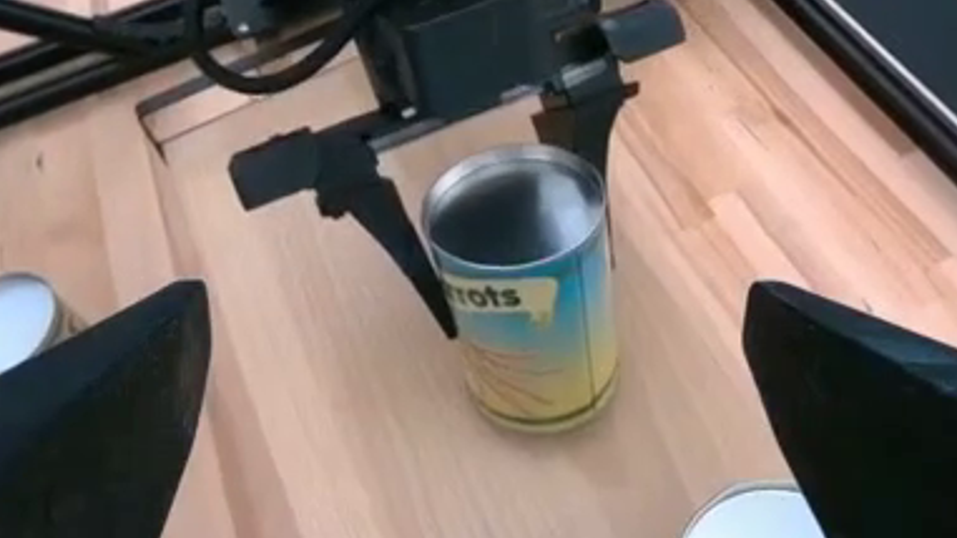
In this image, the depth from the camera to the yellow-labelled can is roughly 313 mm.
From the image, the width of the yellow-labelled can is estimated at 66 mm.
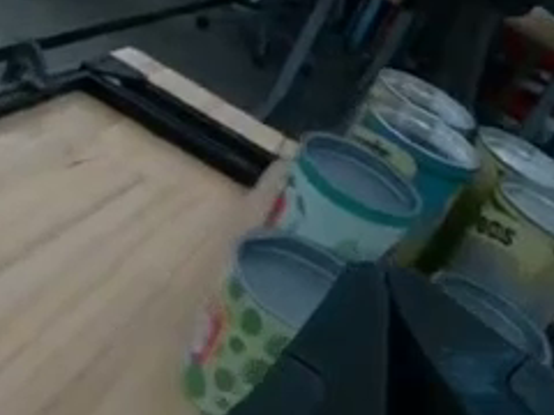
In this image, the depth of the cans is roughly 317 mm.
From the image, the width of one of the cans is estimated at 59 mm.
